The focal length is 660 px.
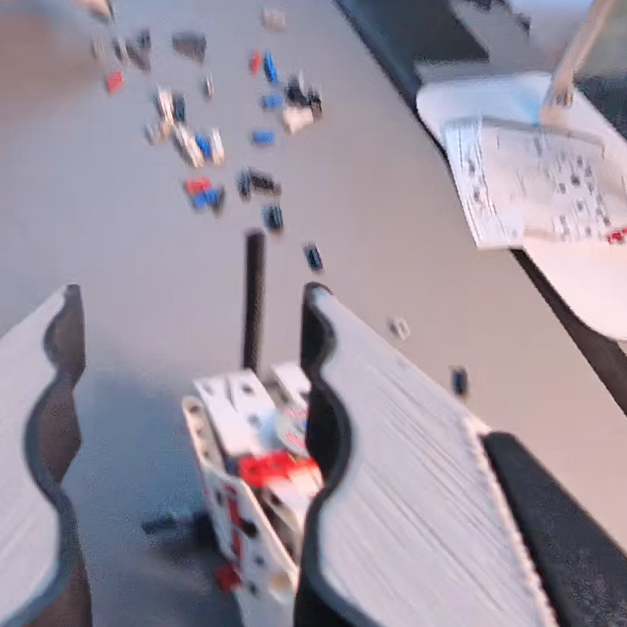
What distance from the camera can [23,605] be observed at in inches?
2.46

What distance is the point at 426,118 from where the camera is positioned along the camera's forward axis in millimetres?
497

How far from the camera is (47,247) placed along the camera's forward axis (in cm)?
32.2

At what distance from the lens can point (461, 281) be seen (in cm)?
41.8

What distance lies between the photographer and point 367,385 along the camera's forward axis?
0.11 m

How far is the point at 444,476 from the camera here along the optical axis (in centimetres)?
8.9

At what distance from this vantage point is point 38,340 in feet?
0.35
